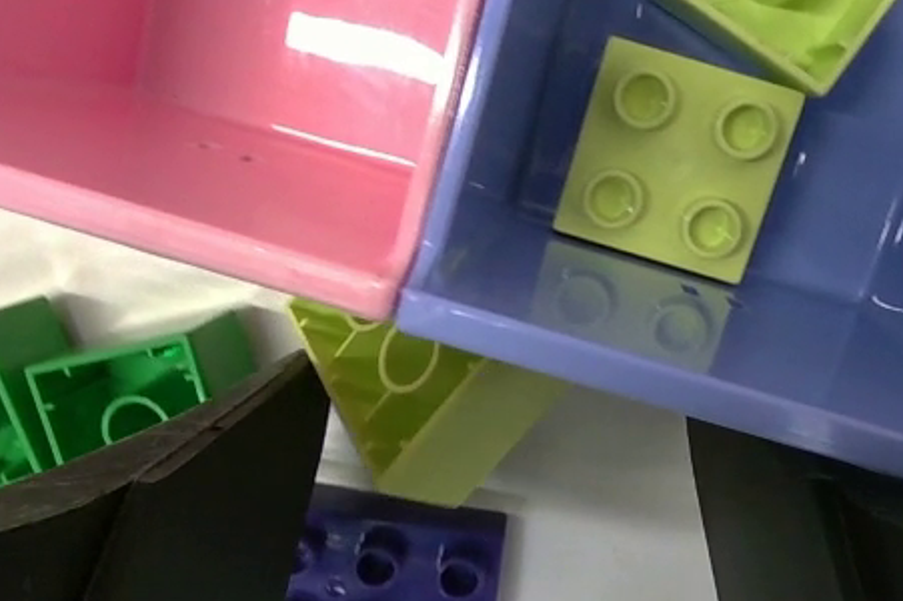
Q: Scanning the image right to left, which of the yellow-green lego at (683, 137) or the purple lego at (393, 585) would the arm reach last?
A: The purple lego
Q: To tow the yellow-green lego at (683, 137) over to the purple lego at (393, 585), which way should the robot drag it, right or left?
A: Left
